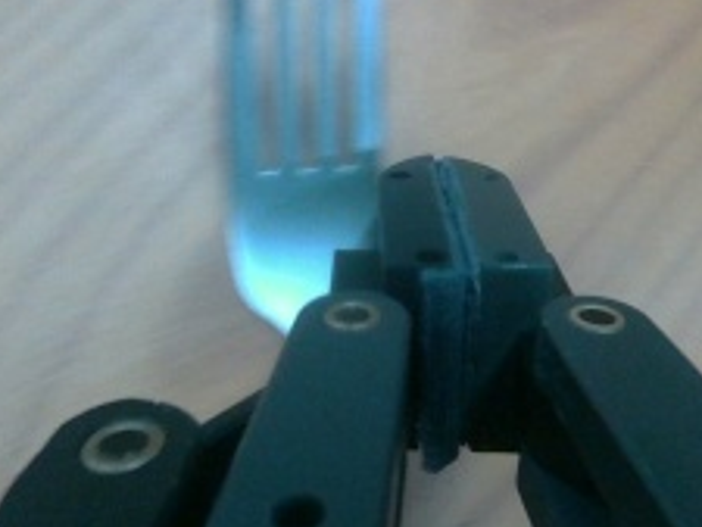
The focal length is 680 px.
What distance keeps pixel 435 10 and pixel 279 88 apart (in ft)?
0.098

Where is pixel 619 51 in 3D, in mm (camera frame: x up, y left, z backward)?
(38, -48, -118)

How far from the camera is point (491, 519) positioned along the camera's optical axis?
10.4 cm

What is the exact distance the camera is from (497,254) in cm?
7.7

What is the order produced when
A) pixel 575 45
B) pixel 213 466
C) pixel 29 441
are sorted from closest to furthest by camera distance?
pixel 213 466 → pixel 29 441 → pixel 575 45

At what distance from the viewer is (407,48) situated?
0.362 feet

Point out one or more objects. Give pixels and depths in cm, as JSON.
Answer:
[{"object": "fork", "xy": [304, 110], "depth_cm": 10.6}]

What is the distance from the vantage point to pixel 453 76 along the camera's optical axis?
0.366 feet

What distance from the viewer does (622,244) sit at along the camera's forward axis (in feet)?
0.374

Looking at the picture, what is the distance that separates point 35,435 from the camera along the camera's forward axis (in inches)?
3.67

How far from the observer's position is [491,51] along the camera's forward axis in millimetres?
113

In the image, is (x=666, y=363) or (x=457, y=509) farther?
(x=457, y=509)

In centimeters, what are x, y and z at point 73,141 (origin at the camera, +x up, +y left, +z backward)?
(1.7, 4.0, -9.9)

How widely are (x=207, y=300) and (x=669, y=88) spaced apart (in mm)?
89

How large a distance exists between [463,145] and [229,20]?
4.1cm

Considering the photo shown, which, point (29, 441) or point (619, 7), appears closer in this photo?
point (29, 441)

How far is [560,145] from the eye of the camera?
0.373 ft

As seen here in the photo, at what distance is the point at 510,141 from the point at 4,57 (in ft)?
0.254
